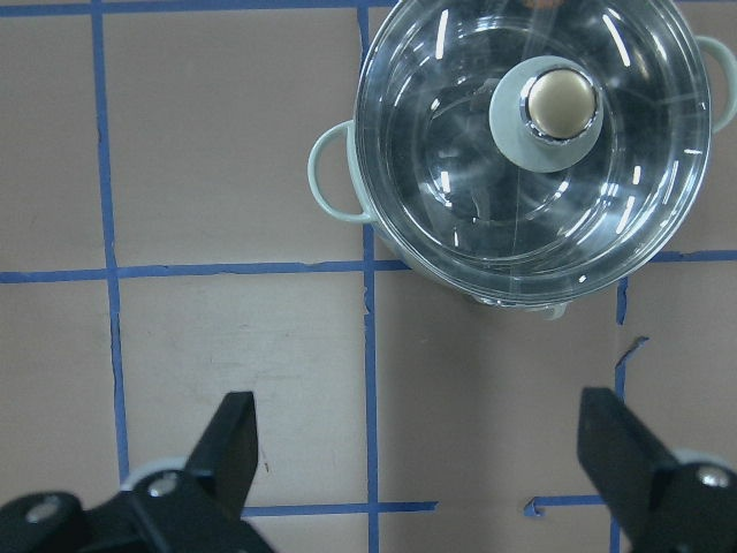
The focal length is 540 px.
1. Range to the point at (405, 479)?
516 millimeters
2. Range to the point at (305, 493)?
516 millimeters
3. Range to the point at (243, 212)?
492 millimeters
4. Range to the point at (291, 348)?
504 millimeters
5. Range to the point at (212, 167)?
488 millimeters
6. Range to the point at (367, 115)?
355 millimeters
